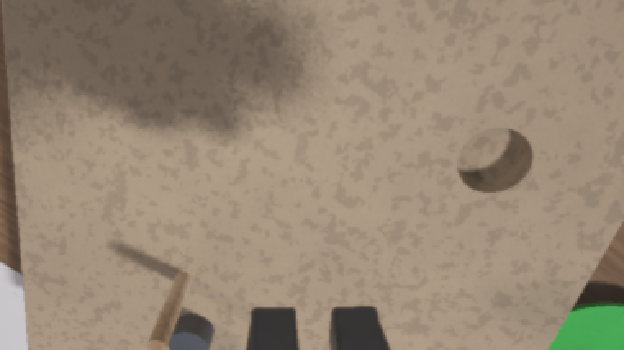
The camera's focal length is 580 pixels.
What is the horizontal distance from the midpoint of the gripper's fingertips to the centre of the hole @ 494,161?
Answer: Approximately 4cm
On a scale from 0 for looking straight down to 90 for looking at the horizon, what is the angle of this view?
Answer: Approximately 27°
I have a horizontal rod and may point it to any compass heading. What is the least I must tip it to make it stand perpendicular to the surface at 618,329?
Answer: Approximately 90°
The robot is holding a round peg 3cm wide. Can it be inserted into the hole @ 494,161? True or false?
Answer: False
